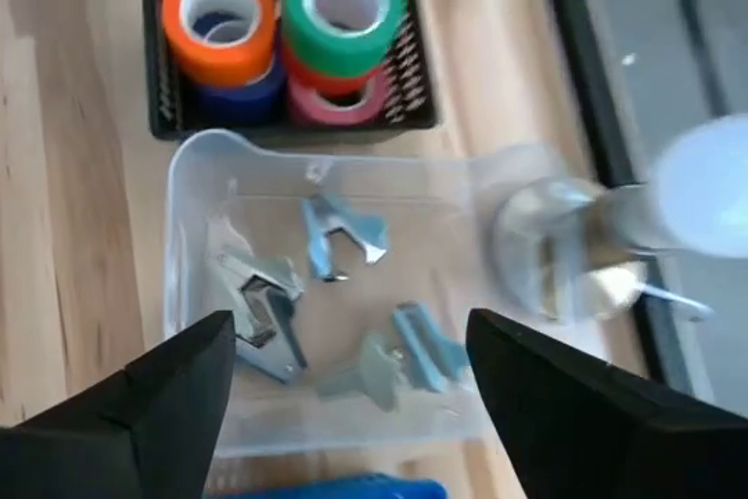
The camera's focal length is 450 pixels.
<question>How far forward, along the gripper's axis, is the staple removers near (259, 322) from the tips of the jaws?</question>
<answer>0.121 metres</answer>
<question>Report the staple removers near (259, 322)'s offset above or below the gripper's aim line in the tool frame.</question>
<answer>down by 0.069 metres</answer>
